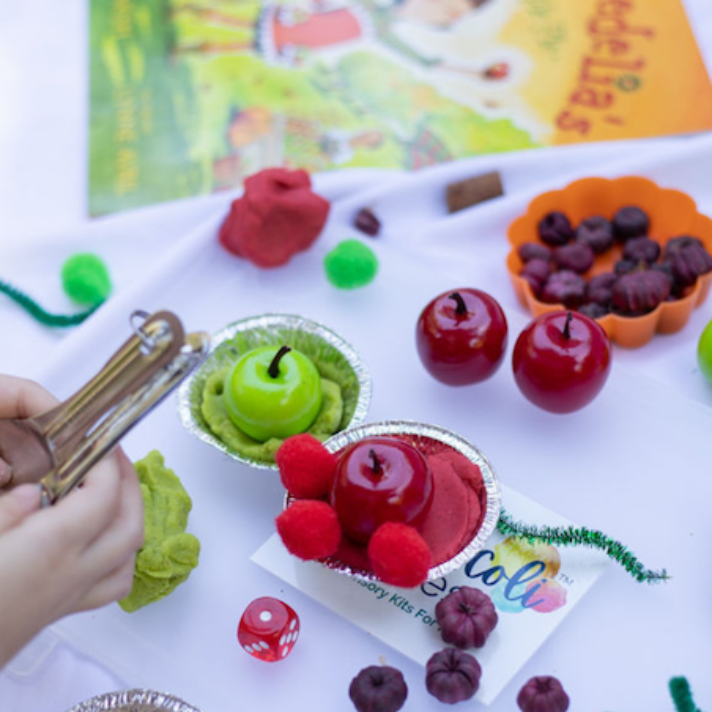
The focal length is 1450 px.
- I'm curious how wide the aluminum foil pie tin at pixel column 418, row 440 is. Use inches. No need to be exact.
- 2in.
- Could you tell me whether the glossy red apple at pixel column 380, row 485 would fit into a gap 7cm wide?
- Yes.
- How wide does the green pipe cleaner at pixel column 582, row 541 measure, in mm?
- 6mm.
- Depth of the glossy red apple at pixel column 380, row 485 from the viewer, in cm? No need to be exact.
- 44cm.
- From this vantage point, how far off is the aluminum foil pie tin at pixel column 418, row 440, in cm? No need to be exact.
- 48cm.
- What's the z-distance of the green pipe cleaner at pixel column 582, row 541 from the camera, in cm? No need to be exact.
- 45cm.
